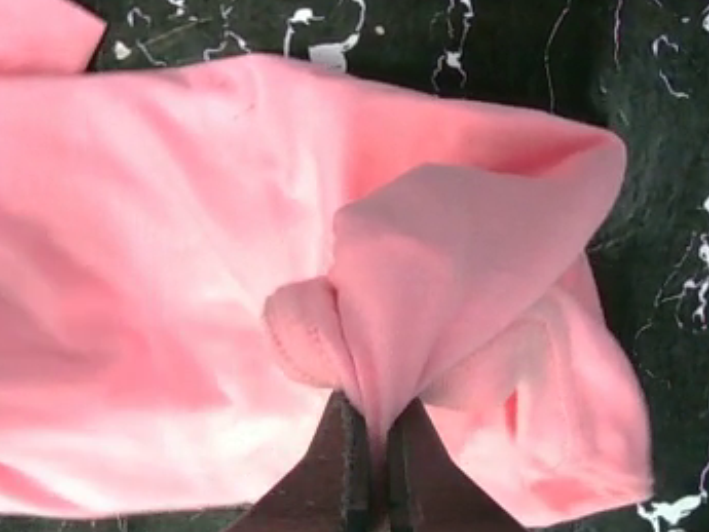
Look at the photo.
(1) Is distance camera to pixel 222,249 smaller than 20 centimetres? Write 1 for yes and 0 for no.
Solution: 0
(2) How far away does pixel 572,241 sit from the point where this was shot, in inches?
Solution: 7.1 inches, roughly.
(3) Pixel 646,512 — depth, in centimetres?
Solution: That's 31.8 centimetres.
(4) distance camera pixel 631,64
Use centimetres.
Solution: 27.7 centimetres.
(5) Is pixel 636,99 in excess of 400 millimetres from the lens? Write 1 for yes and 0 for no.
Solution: 0
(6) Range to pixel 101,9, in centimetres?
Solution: It's roughly 30.8 centimetres from the lens.
